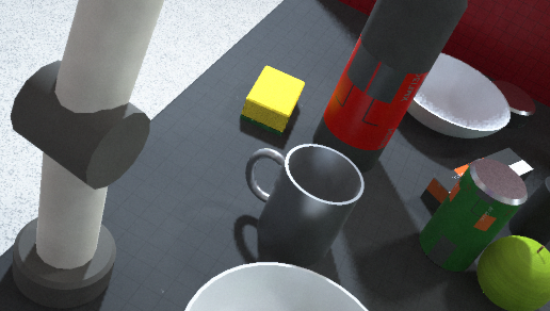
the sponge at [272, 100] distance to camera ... 29.9 inches.
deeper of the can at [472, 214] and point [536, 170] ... Point [536, 170].
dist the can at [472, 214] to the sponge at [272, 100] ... 10.9 inches.
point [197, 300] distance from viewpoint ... 19.8 inches.
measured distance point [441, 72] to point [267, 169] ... 15.9 inches.
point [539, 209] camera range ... 28.8 inches.
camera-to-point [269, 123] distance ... 29.9 inches.
